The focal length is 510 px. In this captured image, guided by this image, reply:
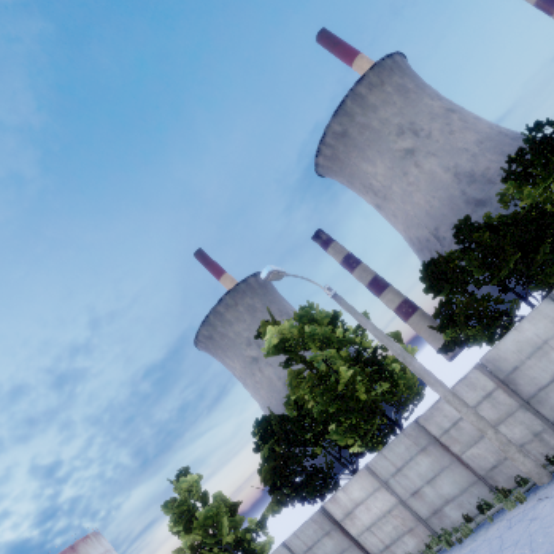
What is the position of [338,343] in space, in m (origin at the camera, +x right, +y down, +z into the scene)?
(2.42, 2.84, 20.63)

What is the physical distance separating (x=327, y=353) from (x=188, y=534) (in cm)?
1393

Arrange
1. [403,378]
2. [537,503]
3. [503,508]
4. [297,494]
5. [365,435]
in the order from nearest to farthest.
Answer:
1. [537,503]
2. [503,508]
3. [365,435]
4. [403,378]
5. [297,494]

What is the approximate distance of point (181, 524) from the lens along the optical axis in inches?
1021

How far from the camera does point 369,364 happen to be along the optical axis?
2011 centimetres

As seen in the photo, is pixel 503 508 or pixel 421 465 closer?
pixel 503 508

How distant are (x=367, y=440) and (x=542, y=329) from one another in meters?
7.09

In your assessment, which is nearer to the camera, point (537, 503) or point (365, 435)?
point (537, 503)

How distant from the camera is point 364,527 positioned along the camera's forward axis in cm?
1925

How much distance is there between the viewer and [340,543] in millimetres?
19724

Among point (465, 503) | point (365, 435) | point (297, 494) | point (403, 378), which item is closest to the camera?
point (465, 503)

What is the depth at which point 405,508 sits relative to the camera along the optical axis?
18375mm

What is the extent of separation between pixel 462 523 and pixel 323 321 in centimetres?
965

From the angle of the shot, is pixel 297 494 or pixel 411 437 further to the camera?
pixel 297 494

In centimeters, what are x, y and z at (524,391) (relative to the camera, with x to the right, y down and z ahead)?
(766, 371, 1622)

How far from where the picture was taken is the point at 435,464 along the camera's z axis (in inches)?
697

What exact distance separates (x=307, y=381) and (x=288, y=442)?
6382 millimetres

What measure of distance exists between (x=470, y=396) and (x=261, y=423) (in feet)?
42.5

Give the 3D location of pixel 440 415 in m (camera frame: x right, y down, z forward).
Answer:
(5.49, 4.81, 17.25)

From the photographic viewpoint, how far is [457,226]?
72.6 feet

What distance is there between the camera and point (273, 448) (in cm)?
2611

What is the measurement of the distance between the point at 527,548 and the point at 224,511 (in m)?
18.4

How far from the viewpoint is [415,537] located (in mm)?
18321
